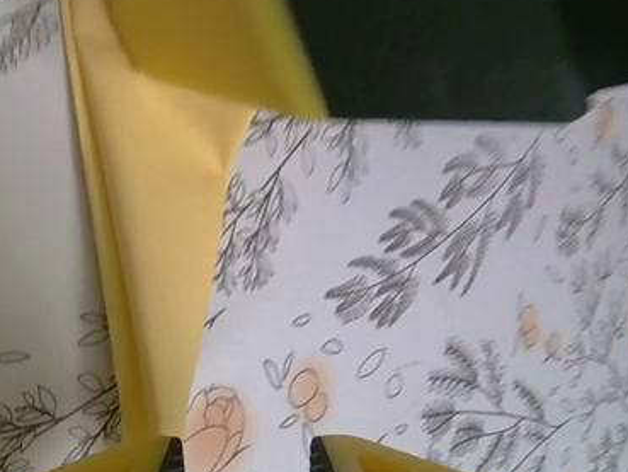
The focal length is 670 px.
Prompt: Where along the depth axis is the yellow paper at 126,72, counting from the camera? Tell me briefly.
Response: Somewhere near 0.110 m.

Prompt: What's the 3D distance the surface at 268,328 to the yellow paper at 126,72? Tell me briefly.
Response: Approximately 0.059 m.

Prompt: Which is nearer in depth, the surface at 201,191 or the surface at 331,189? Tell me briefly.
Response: The surface at 201,191, it seems.

